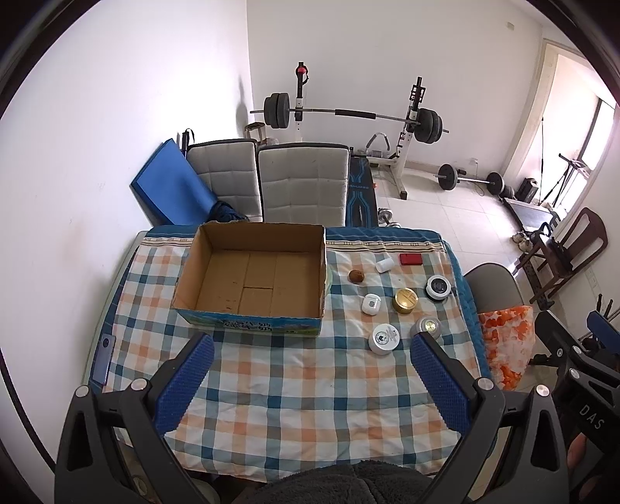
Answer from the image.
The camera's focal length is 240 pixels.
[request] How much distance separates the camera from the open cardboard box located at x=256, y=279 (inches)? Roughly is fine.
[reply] About 25 in
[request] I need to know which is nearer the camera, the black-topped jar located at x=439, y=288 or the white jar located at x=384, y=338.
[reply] The white jar
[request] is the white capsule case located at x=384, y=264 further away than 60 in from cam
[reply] No
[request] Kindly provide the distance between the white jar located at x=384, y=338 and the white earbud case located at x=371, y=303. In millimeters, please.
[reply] About 107 mm
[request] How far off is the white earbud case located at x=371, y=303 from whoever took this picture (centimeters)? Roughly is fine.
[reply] About 58 cm
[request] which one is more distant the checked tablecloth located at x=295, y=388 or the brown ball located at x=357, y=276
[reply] The brown ball
